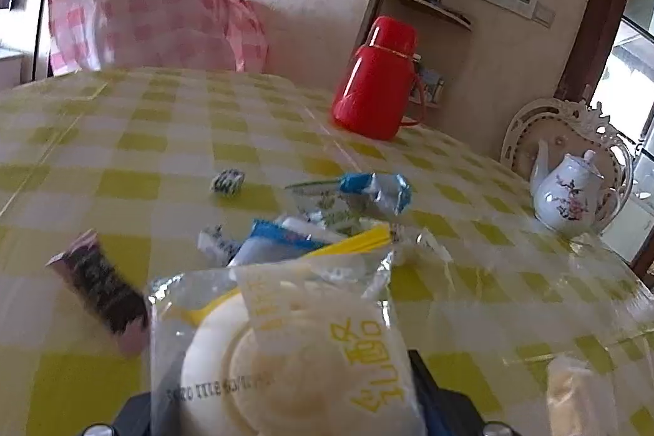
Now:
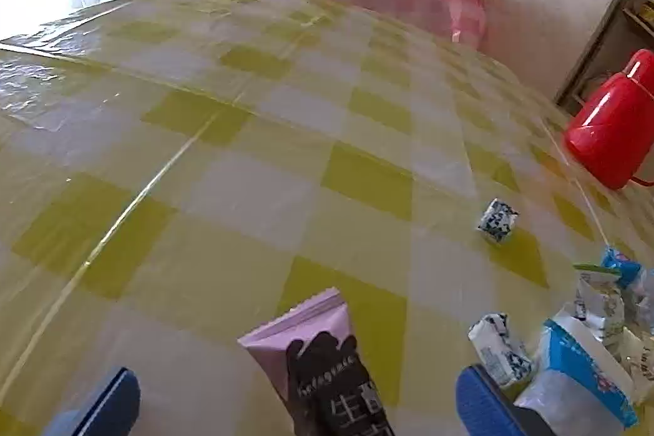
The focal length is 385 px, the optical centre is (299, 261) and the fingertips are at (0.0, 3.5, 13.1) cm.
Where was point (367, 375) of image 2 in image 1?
[104, 258]
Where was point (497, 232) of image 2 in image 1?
[223, 187]
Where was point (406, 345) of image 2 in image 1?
[149, 258]
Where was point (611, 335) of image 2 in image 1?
[336, 221]
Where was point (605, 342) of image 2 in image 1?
[330, 227]
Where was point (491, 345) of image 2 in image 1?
[208, 244]
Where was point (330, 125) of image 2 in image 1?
[103, 162]
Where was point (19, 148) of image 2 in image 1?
out of view
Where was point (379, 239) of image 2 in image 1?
[132, 213]
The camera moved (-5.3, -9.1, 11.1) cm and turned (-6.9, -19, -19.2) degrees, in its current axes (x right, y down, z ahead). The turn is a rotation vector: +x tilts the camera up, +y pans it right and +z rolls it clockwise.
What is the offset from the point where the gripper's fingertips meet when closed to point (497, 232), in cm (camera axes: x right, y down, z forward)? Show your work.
Same point in image 1: (223, 187)
Lens distortion: too large to triangulate
Estimated depth ~ 23.0 cm
Right of the camera ~ 13.1 cm
Down from the camera ~ -2.0 cm
Offset = (right, down, depth) - fingertips = (13.1, -2.0, 23.0) - (0.0, 3.5, 13.1) = (13.1, -5.5, 9.9) cm
Between the fingers? no
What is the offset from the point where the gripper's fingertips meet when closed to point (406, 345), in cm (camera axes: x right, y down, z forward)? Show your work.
Same point in image 1: (149, 258)
Lens distortion: small
With the camera's turn undone = (149, 258) rotated by (6.9, 19, 19.2) degrees = (297, 187)
Shift in y = 187 - 345 = -158 px
Pixels from centre = 187 - 261 = -74 px
Depth = (focal length * move down - pixels from centre * move ahead) / shift = (385 * (-9.1) - (-74) * 11.1) / (-158) = (-3503.5 - (-821.4)) / (-158) = -2682.1 / (-158) = 17.0 cm
Right of the camera ~ 4.9 cm
Down from the camera ~ 3.8 cm
Offset = (right, down, depth) - fingertips = (4.9, 3.8, 17.0) - (0.0, 3.5, 13.1) = (4.9, 0.3, 3.9) cm
Between the fingers? no
